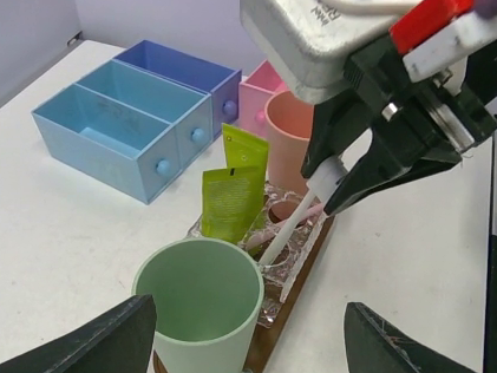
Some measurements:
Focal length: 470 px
Question: you're the gripper. is the mint-green plastic cup less than 50 cm from your fingertips?
Answer: yes

